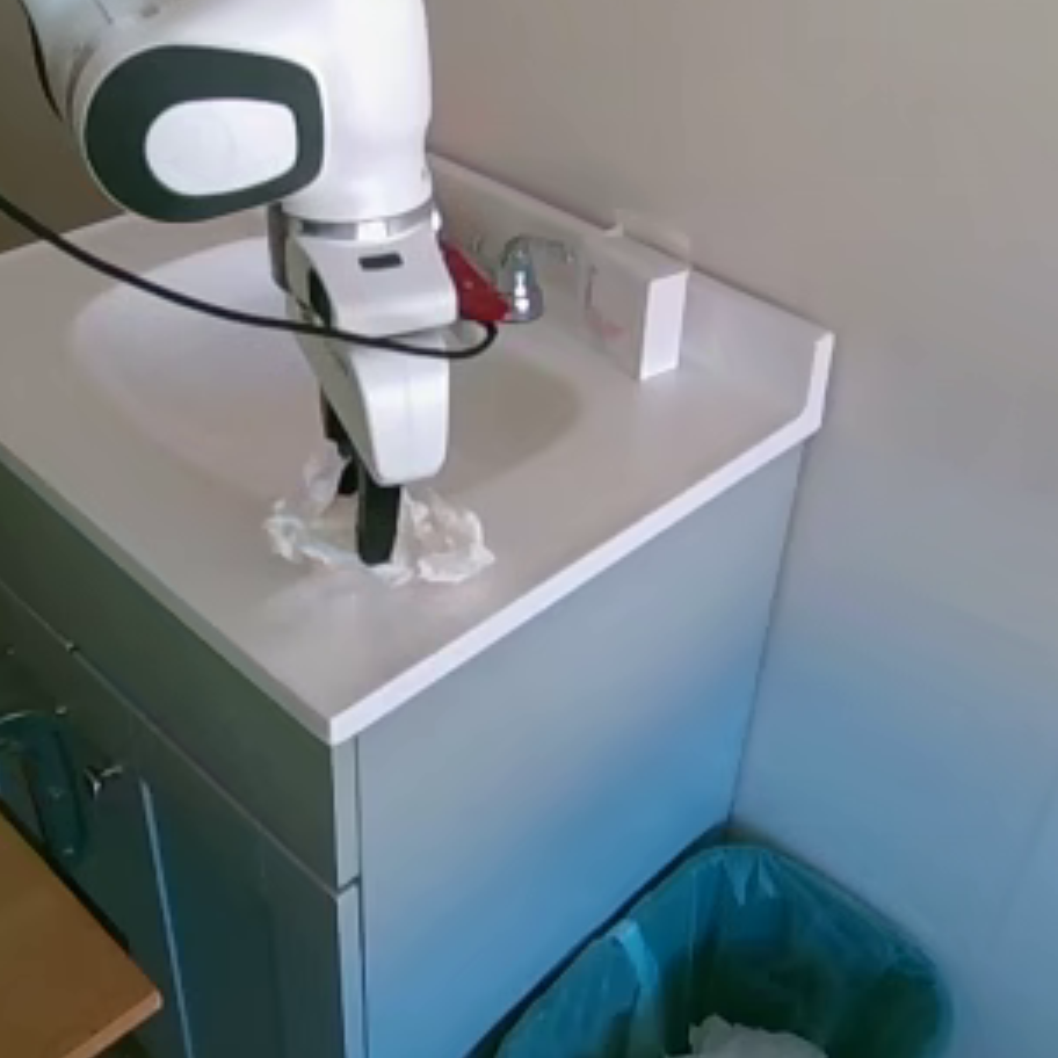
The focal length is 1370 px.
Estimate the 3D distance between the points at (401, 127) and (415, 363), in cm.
11.6
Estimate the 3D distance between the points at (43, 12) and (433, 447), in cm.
29.6
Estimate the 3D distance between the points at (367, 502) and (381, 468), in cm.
7.9
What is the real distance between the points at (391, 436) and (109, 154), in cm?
18.9
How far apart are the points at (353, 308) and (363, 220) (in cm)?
5.2
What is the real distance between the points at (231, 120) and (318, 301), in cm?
10.4
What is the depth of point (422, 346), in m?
0.68
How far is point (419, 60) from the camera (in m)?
0.67
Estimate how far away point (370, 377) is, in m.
0.67
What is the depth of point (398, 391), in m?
0.68
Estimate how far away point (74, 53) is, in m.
0.66
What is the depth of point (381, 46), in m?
0.65
